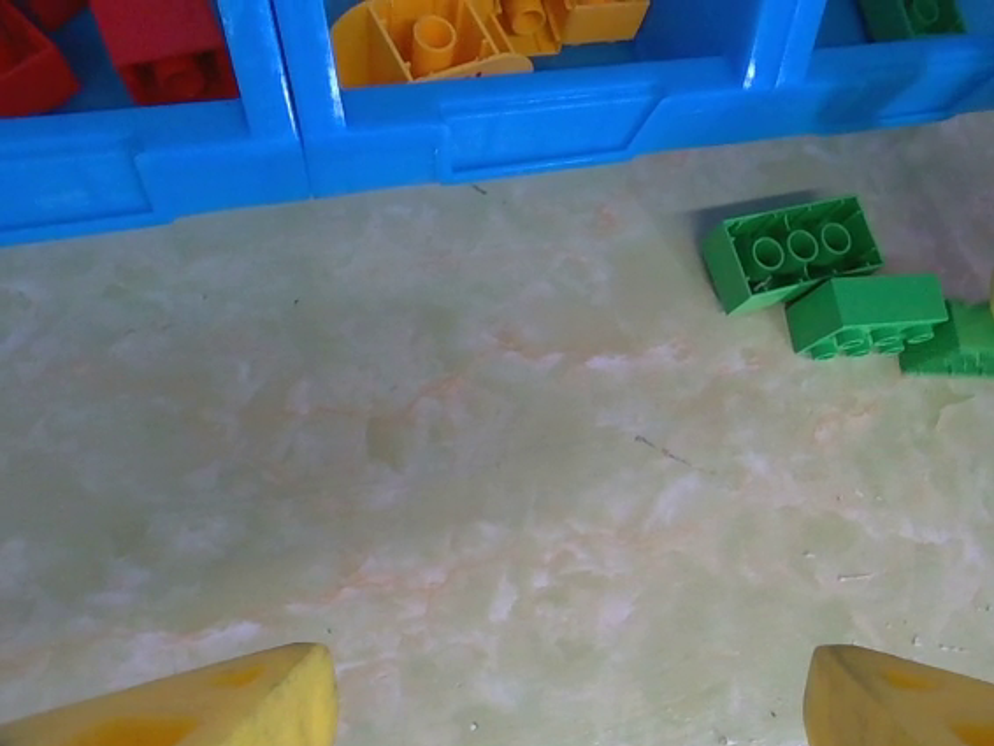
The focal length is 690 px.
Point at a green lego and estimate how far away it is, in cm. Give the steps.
Pixel: (852, 316)
Opposite edges: (787, 322), (945, 310)
Apparent size = √((945 - 787)² + (322 - 310)²) = 158 px
True size ≈ 5.7 cm
Depth = focal length × true size / apparent size = 690 × 5.7 / 158 = 24.9 cm
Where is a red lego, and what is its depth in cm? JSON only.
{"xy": [165, 44], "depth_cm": 20.7}
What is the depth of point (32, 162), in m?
0.18
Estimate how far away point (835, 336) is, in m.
0.26
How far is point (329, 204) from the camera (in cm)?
24.3
